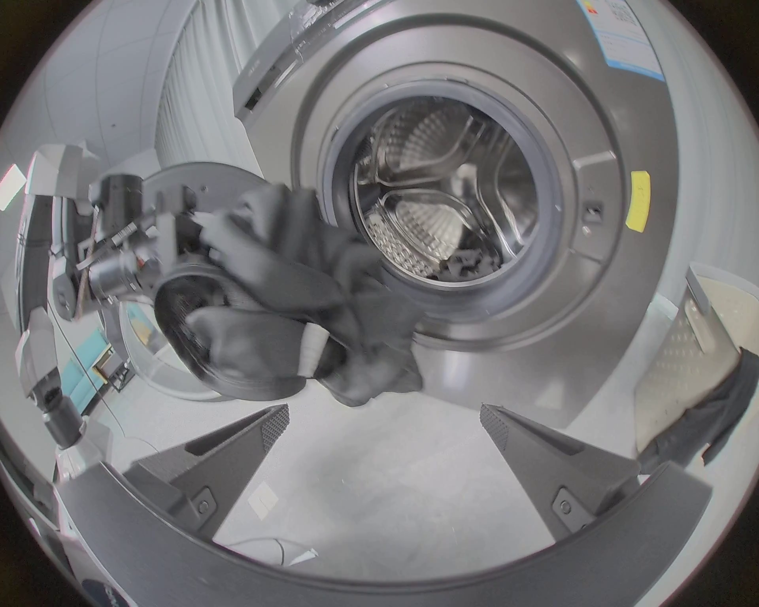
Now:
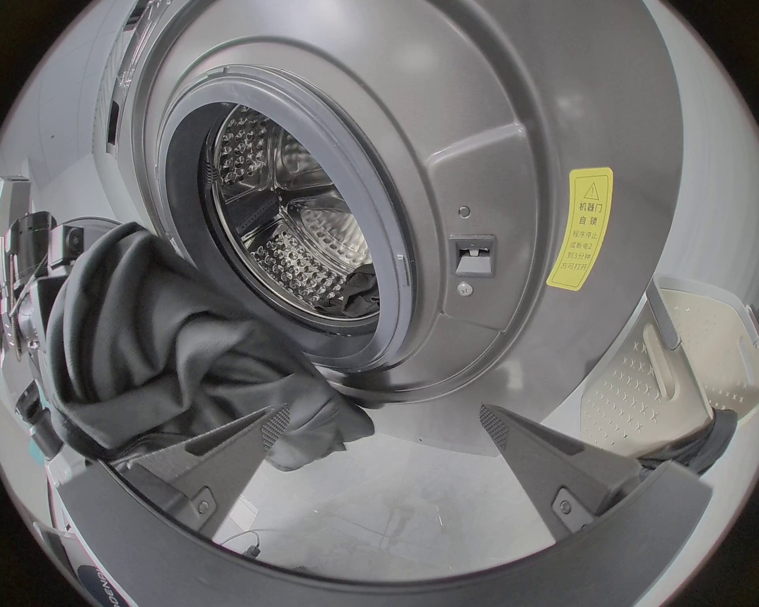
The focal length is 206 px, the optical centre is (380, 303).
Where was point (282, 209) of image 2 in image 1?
[379, 200]
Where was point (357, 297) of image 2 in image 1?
[465, 269]
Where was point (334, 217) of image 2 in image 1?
[426, 211]
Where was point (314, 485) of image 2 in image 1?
[384, 458]
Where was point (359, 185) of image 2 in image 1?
[543, 168]
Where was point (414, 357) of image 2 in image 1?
[543, 292]
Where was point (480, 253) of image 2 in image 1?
[595, 211]
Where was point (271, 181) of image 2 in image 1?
[373, 176]
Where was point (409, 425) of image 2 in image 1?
[500, 387]
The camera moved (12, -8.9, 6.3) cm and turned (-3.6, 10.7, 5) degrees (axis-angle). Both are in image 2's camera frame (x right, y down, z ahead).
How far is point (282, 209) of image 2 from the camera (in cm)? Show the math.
Same point in image 1: (379, 200)
Lens distortion: too large to triangulate
Depth by eye: about 48.1 cm
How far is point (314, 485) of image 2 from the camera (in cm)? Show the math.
Same point in image 1: (384, 458)
Lens distortion: too large to triangulate
Depth by eye: about 38.0 cm
